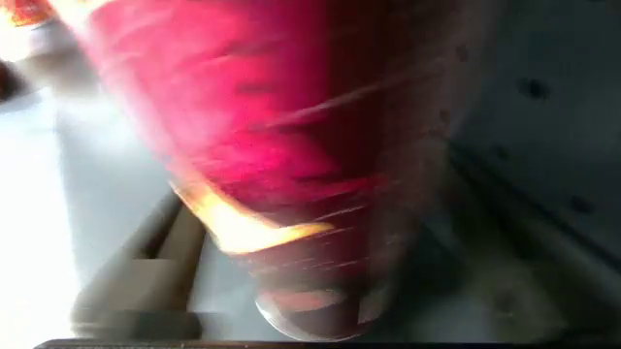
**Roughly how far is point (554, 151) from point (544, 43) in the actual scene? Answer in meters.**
about 0.033 m

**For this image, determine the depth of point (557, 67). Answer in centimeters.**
about 8.8 cm

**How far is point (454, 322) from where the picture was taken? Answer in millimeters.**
about 153 mm

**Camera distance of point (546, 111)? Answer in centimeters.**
about 9.5 cm

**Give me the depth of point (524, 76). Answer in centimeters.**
about 9.5 cm

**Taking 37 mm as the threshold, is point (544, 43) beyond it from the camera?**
yep

